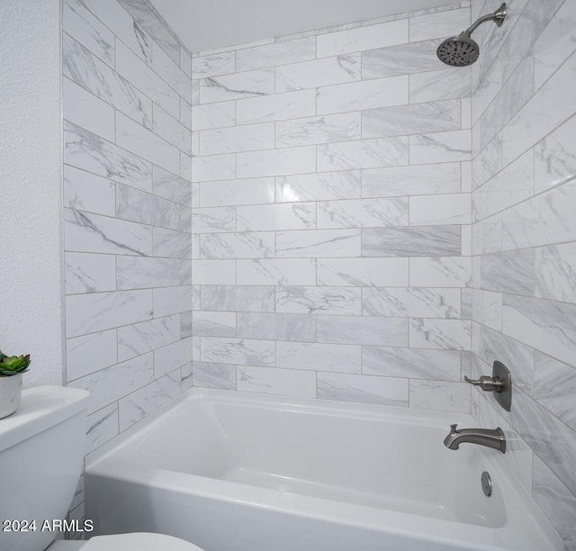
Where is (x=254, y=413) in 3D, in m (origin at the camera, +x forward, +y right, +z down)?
(1.77, -0.18, 0.75)

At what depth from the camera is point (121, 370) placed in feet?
4.55

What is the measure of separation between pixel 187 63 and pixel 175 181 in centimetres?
74

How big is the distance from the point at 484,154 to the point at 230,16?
1.42m

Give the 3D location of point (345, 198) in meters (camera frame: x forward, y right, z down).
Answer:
(1.72, 0.30, -0.41)

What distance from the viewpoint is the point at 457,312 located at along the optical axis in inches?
63.0

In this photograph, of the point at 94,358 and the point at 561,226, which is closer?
the point at 561,226

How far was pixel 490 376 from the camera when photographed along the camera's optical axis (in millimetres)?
1274

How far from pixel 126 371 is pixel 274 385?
79 centimetres

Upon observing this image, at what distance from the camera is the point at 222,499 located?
1037mm

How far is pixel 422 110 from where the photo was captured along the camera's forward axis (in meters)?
1.62

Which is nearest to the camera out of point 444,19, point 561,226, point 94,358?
point 561,226

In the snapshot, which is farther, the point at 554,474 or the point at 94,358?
the point at 94,358

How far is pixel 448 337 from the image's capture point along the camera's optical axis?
1.61 metres

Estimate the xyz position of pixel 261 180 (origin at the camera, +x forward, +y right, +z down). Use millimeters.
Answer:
(1847, -151, -538)

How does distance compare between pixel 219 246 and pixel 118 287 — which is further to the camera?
pixel 219 246

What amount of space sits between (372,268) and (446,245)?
374mm

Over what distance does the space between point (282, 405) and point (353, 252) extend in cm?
91

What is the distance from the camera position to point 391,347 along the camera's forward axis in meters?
1.67

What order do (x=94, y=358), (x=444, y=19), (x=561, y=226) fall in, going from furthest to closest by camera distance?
(x=444, y=19) > (x=94, y=358) > (x=561, y=226)

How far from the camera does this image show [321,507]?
3.24 ft

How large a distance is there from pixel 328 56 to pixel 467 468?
6.87 feet

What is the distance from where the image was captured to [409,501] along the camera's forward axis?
1550mm
